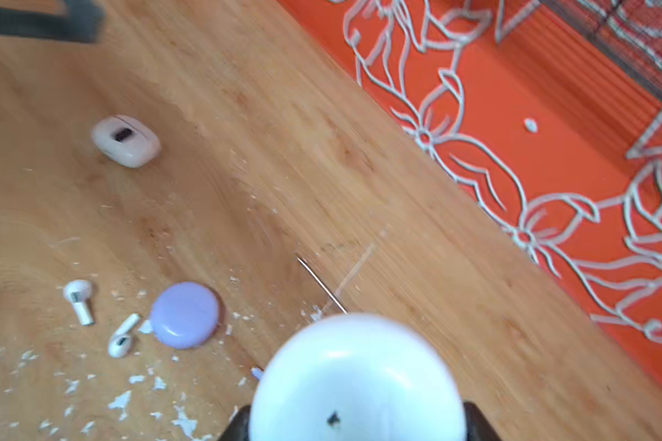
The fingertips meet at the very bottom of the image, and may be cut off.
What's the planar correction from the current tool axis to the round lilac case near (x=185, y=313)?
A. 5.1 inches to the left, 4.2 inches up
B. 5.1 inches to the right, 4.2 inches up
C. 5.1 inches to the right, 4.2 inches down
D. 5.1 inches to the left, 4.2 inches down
D
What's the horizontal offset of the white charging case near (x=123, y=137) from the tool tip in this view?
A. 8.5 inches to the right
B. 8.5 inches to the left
B
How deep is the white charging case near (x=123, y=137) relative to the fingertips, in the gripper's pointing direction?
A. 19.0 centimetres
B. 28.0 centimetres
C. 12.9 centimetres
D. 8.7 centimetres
B
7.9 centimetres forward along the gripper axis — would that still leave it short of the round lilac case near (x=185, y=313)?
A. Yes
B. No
A
